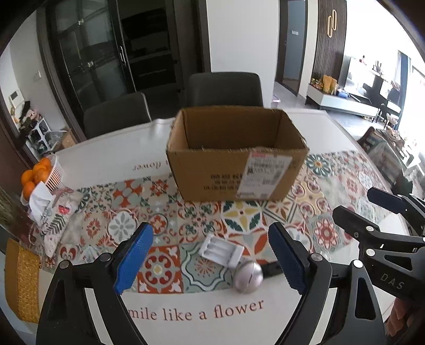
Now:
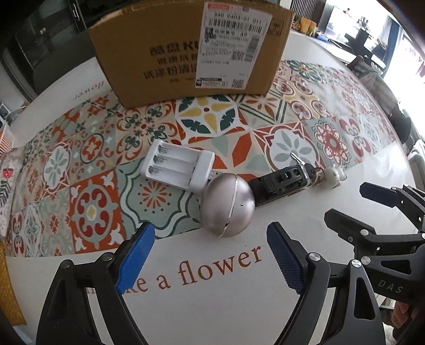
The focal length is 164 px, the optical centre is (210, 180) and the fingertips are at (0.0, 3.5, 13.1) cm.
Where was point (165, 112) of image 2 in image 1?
[213, 211]
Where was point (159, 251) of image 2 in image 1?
[203, 298]
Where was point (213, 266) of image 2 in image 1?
[234, 308]
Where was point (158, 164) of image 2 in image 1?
[209, 249]
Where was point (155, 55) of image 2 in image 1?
[213, 178]
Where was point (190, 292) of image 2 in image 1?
[218, 322]
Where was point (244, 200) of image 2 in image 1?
[257, 274]
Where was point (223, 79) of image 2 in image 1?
[255, 193]
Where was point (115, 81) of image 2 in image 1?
[181, 184]
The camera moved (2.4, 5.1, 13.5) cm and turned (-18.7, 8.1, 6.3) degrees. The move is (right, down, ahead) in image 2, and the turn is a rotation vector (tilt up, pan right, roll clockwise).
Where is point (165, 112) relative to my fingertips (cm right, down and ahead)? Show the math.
Same point in image 1: (213, 211)
Lens distortion: too large to triangulate
Depth: about 21.8 cm
Right of the camera: about -6.6 cm
Down from the camera: about -9.9 cm
From the fingertips = (right, down, depth) - fingertips = (-6.6, -9.9, 21.8) - (0.0, 3.5, 13.1) = (-6.6, -13.4, 8.7) cm
Is that point where the fingertips would close? no
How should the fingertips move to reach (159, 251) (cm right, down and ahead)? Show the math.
Same point in image 1: (203, 298)
Lens distortion: too large to triangulate
Depth: about 15.8 cm
Right of the camera: about -5.5 cm
Down from the camera: about 7.6 cm
From the fingertips = (right, down, depth) - fingertips = (-5.5, 7.6, 15.8) - (0.0, 3.5, 13.1) = (-5.5, 4.1, 2.7) cm
Is that point where the fingertips would close? no
